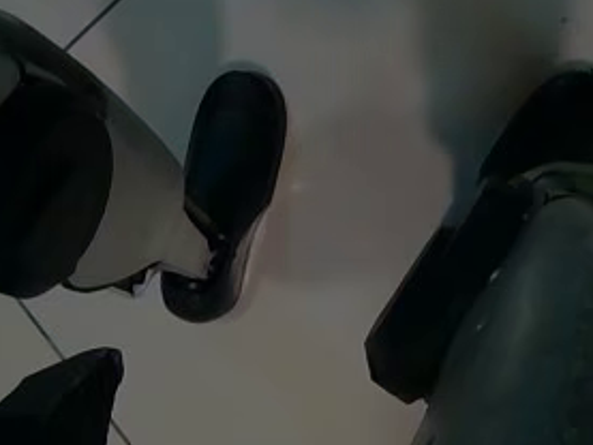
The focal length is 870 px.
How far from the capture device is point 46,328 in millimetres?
744

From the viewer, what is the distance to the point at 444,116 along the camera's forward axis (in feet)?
2.028

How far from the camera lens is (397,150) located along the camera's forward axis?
0.633m

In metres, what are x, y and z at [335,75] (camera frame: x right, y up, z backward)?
(0.028, 0.107, -0.631)

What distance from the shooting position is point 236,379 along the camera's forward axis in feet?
2.331

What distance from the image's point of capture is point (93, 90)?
345 millimetres

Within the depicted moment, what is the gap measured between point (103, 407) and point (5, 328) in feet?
2.263

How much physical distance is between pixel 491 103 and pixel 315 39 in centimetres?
13.5

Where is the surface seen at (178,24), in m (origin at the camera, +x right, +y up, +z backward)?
(-0.090, 0.149, -0.651)

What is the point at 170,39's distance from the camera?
65.6 centimetres

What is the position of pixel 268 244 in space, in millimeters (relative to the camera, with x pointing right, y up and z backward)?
(-23, -18, -675)

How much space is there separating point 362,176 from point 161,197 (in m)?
0.245

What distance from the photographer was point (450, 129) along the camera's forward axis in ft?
2.031

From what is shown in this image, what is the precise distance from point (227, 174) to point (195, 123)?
5.9cm

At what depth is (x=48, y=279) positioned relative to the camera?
31.8 cm

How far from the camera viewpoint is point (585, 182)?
0.272 meters
